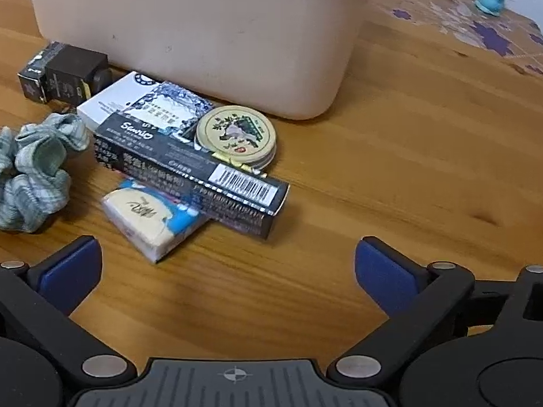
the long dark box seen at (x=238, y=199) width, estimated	2.8 cm
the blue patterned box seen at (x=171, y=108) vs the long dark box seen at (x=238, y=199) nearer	the long dark box
